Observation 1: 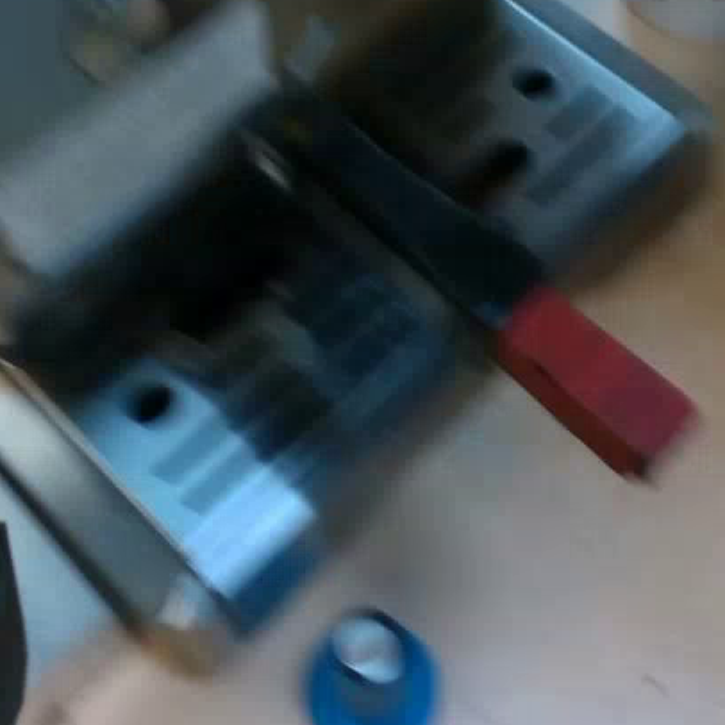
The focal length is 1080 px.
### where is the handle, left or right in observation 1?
right

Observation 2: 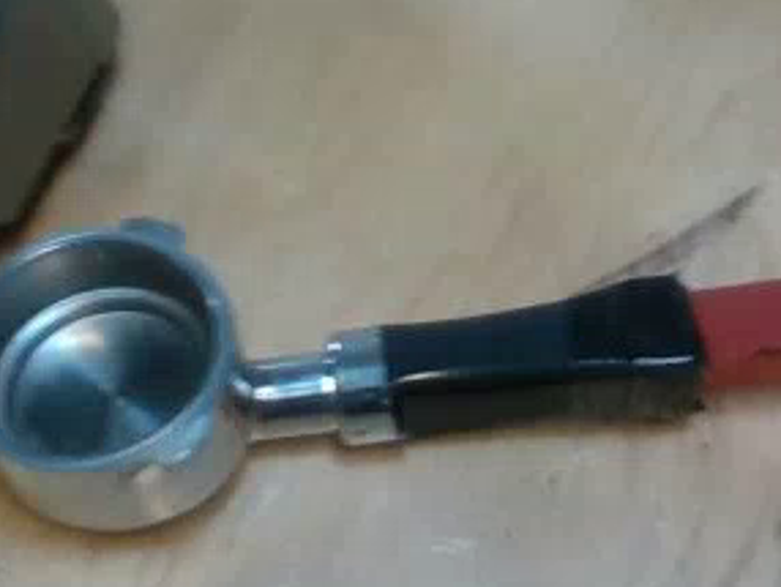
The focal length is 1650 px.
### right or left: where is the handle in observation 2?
right

